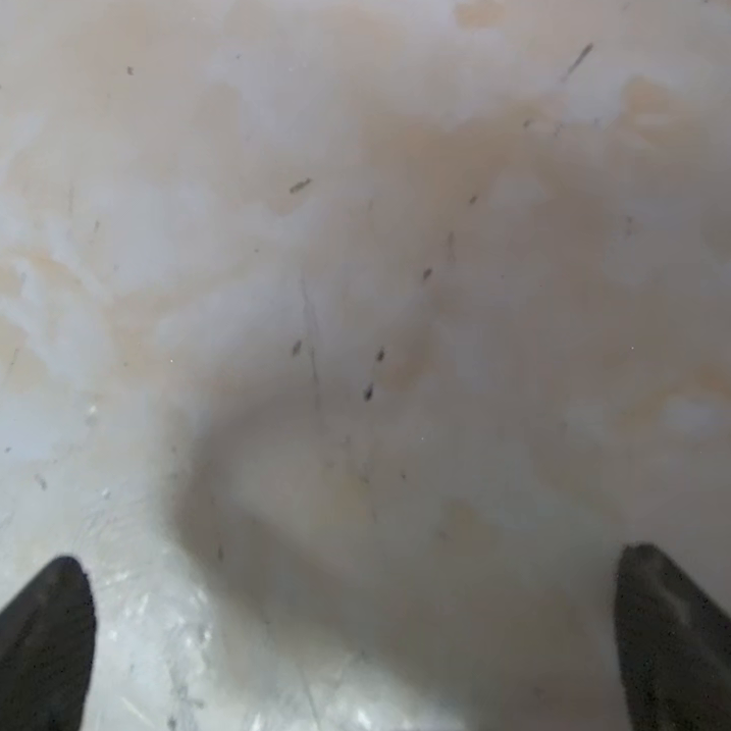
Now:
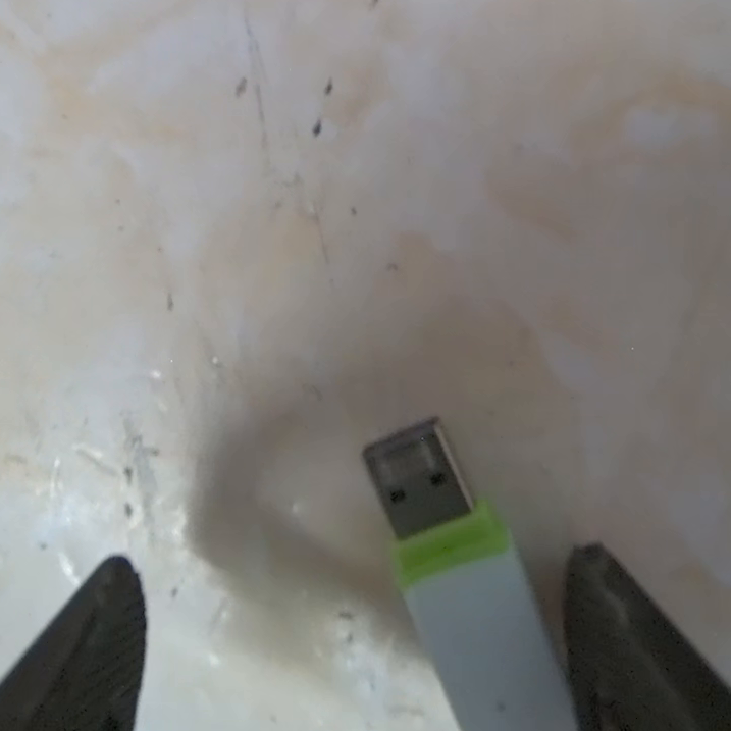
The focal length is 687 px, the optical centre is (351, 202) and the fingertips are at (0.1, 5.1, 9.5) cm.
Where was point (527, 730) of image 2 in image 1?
out of view
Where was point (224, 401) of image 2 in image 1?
[271, 657]
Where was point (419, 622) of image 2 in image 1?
out of view
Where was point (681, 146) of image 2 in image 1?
[721, 436]
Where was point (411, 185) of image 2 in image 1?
[459, 455]
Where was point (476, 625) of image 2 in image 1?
out of view
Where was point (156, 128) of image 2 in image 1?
[213, 382]
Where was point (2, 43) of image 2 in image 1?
[69, 290]
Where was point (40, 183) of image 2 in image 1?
[98, 426]
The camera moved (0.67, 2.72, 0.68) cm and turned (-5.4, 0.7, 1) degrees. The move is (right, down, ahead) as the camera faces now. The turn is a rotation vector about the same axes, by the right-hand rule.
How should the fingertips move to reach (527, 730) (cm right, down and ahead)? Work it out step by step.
In image 1: out of view, so can't triangulate
Depth by eye: about 9.3 cm
Right of the camera: about 2.4 cm
Down from the camera: about 6.7 cm
Offset = (right, down, depth) - fingertips = (2.4, 6.7, 9.3) - (0.1, 5.1, 9.5) = (2.3, 1.6, -0.2) cm
Between the fingers? maybe
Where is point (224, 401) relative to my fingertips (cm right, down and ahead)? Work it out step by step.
In image 1: (271, 657)
Lens distortion: small, but non-square pixels can throw off triangulation
Depth by eye: about 10.5 cm
Right of the camera: about -1.9 cm
Down from the camera: about 2.8 cm
Offset = (right, down, depth) - fingertips = (-1.9, 2.8, 10.5) - (0.1, 5.1, 9.5) = (-2.0, -2.3, 1.0) cm
Between the fingers? no
